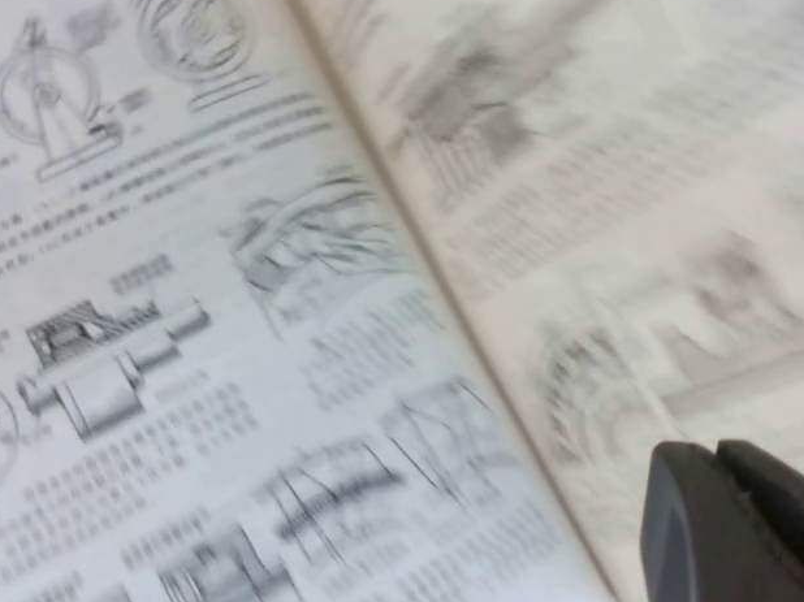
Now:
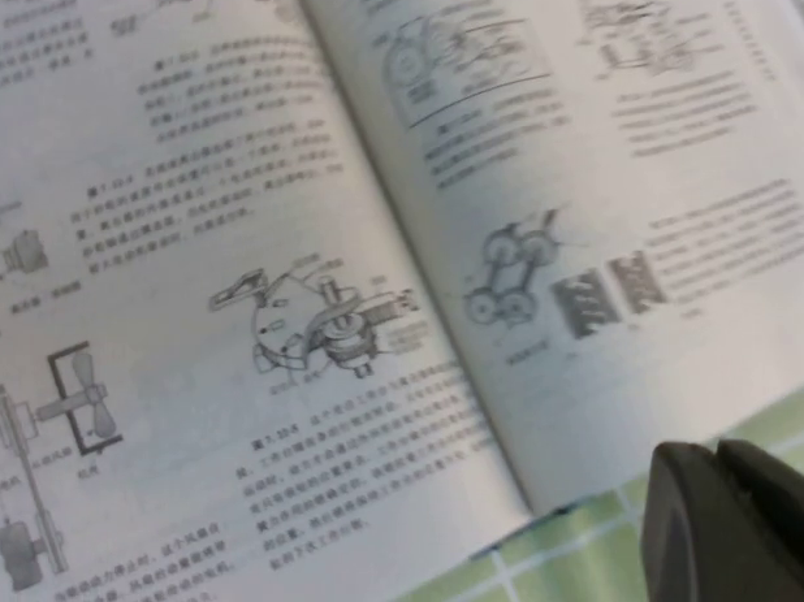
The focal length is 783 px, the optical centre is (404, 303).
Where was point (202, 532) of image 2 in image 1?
out of view
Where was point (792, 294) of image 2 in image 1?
out of view
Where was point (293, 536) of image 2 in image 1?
out of view
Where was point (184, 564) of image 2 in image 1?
out of view
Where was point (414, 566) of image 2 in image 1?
out of view
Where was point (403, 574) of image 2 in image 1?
out of view
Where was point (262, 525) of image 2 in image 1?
out of view
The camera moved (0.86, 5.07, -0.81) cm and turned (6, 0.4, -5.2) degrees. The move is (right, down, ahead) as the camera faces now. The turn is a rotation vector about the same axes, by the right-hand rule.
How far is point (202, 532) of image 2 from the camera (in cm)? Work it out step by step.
In image 1: out of view, so can't triangulate
Estimated depth ≈ 21.6 cm
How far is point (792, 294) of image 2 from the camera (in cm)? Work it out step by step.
In image 1: out of view, so can't triangulate
Estimated depth ≈ 29.9 cm
